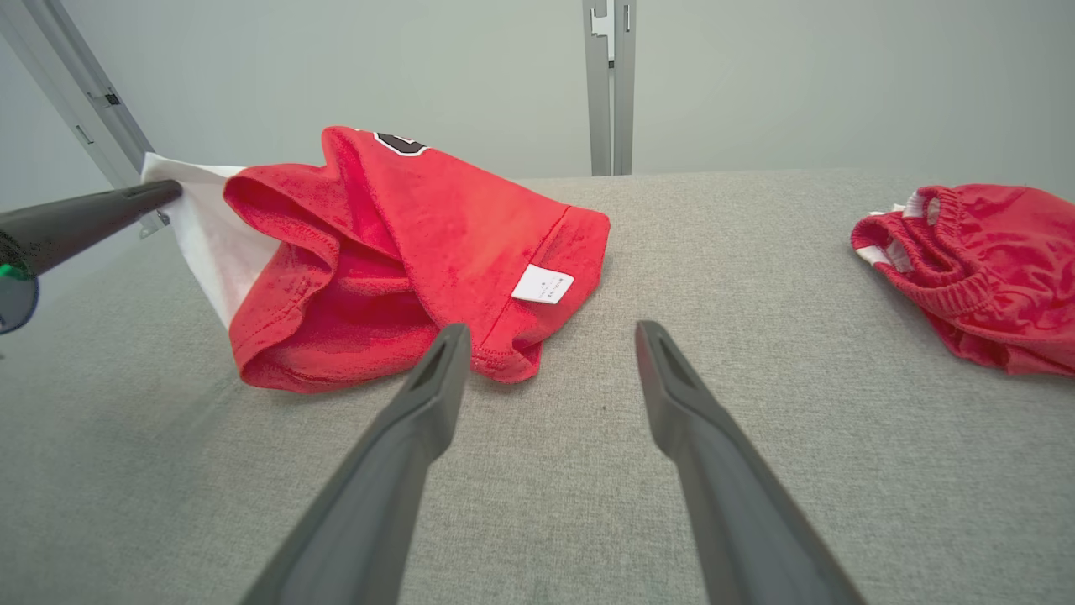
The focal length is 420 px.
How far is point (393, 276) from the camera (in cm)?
25.1
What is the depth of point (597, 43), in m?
0.643
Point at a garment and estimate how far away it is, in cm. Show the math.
Position in the image: (403, 244)
Opposite edges: (189, 266), (606, 246)
Apparent size = √((606 − 189)² + (266 − 246)²) = 417 px
Real size ≈ 25.4 cm
Depth = focal length × real size / apparent size = 420 × 25.4 / 417 = 25.6 cm
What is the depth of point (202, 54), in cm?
74.3
